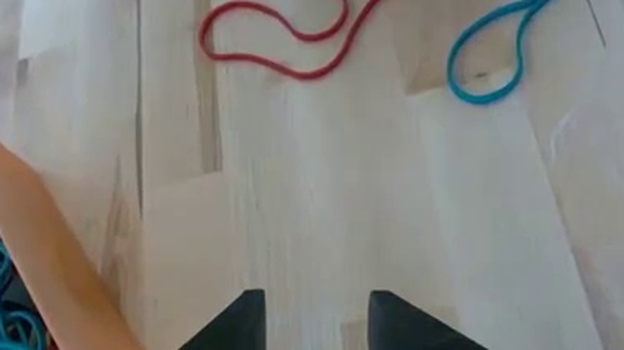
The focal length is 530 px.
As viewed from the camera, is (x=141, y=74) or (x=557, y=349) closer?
(x=557, y=349)

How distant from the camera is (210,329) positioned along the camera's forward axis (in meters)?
0.082

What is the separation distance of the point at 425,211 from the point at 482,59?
7.1 centimetres

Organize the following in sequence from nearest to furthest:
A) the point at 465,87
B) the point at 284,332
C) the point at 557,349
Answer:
the point at 557,349, the point at 284,332, the point at 465,87

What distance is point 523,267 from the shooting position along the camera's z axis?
0.641ft

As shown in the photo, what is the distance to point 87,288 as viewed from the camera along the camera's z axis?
8.66 inches

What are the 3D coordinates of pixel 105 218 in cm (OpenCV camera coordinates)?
(-10.3, 2.1, 25.5)

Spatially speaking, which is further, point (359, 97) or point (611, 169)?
point (359, 97)

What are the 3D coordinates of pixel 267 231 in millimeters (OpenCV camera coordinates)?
(-20, 25, 228)

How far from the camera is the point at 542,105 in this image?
8.58 inches

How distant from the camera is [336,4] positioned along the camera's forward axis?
0.266 m

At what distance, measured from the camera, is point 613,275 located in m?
0.187

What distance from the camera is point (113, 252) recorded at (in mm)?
246

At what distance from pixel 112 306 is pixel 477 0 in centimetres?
21.2

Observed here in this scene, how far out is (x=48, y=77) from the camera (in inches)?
12.01

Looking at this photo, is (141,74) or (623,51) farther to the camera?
(141,74)

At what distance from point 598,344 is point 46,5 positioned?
0.345 meters

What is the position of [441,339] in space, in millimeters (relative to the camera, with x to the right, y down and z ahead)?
(20, 25, 81)

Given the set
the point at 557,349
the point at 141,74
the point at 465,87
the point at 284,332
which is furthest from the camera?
the point at 141,74

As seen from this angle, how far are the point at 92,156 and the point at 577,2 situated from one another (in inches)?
9.27

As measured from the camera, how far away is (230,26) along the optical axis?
0.280 metres

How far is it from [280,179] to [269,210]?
15 mm
